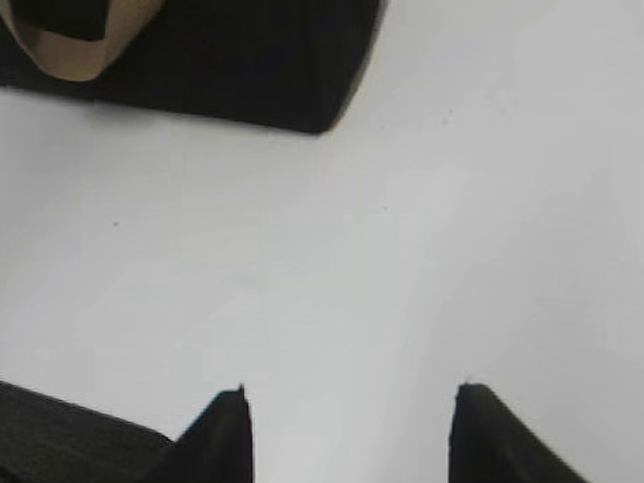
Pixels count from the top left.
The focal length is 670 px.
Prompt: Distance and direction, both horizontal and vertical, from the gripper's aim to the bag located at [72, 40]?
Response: 13.8 cm left and 5.3 cm up to line up with the bag located at [72, 40].

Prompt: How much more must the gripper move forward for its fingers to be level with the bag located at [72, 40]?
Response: Roughly 27.5 cm ahead of the tips.

